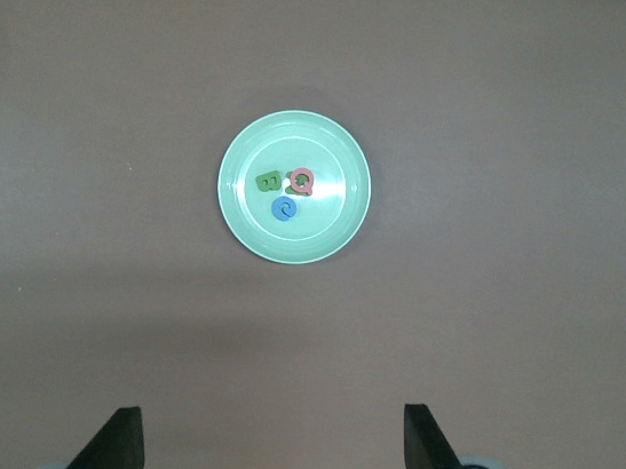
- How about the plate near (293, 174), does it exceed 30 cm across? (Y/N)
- N
